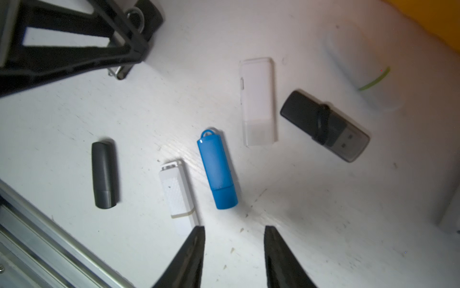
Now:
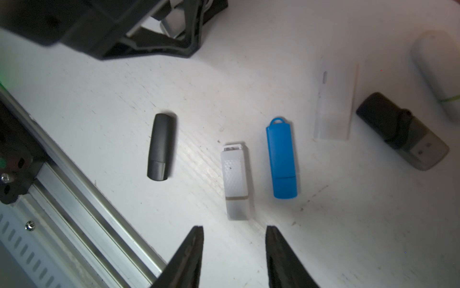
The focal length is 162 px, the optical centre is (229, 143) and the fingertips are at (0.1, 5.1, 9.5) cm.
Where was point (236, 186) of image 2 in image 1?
[177, 203]
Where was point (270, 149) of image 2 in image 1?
[204, 162]
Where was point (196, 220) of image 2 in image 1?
[152, 239]
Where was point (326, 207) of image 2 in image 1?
[269, 210]
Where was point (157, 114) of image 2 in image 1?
[93, 143]
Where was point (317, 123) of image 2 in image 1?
[244, 130]
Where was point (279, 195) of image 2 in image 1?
[220, 206]
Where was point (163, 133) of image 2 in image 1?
[103, 161]
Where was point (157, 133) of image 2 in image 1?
[97, 162]
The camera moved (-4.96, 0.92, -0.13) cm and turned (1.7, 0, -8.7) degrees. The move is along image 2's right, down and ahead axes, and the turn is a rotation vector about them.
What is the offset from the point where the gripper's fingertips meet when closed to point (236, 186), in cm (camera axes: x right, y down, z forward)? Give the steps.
Same point in image 1: (177, 203)
Lens distortion: small
Corrected for the turn = (177, 203) rotated by (-1.7, 0, 8.7) degrees = (168, 200)
Shift in x = 168 - 236 = -68 px
Pixels from centre = 168 - 229 = -61 px
Depth = (focal length * move right - pixels from centre * move ahead) / shift = (162 * (-4.96) - (-61) * (-0.13)) / (-68) = (-803.52 - 7.93) / (-68) = -811.45 / (-68) = 11.9 cm
Right of the camera ~ 0.5 cm
Down from the camera ~ 2.9 cm
Offset = (right, down, depth) - fingertips = (0.5, 2.9, 11.9) - (0.1, 5.1, 9.5) = (0.4, -2.2, 2.4) cm
Would the fingertips close on that exact spot? no
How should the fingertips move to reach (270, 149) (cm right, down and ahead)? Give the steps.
Same point in image 1: (204, 162)
Lens distortion: small
Corrected for the turn = (204, 162) rotated by (-1.7, 0, 8.7) degrees = (201, 163)
Shift in x = 201 - 270 = -69 px
Pixels from centre = 201 - 229 = -28 px
Depth = (focal length * move right - pixels from centre * move ahead) / shift = (162 * (-4.96) - (-28) * (-0.13)) / (-69) = (-803.52 - 3.64) / (-69) = -807.16 / (-69) = 11.7 cm
Right of the camera = (x - centre x) * depth / focal length = (270 - 229) * 11.7 / 162 = 3.0 cm
Down from the camera = (y - centre y) * depth / focal length = (149 - 143) * 11.7 / 162 = 0.4 cm
Offset = (right, down, depth) - fingertips = (3.0, 0.4, 11.7) - (0.1, 5.1, 9.5) = (2.9, -4.7, 2.2) cm
Would the fingertips close on that exact spot? no
